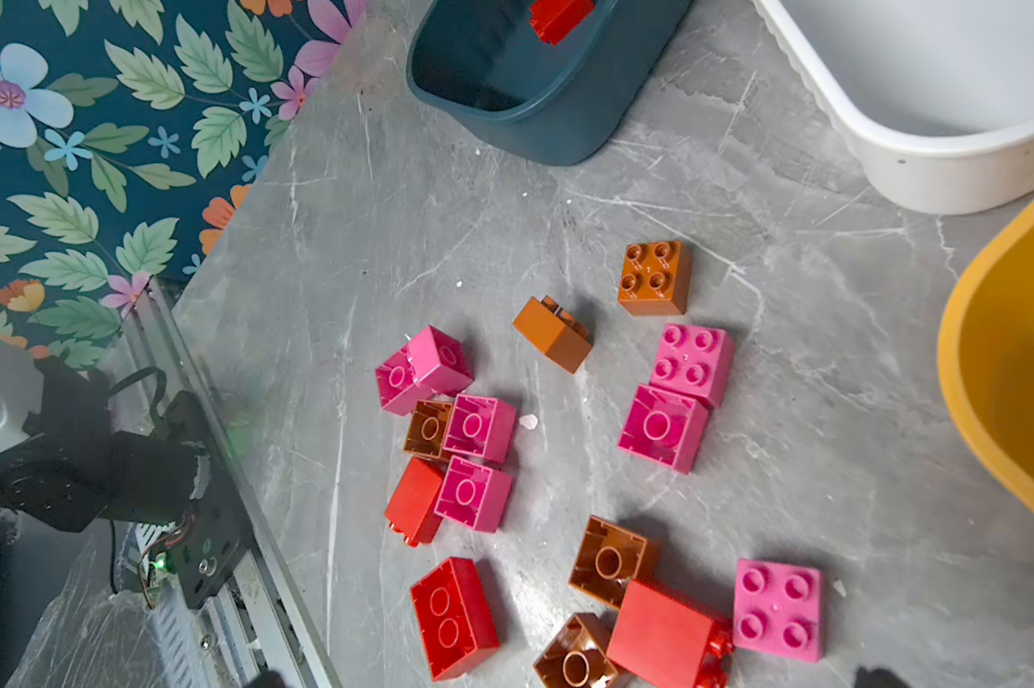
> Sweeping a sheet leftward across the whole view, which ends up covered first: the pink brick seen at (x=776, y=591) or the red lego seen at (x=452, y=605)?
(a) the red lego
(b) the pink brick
b
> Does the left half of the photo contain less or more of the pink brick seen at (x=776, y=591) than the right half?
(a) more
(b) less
b
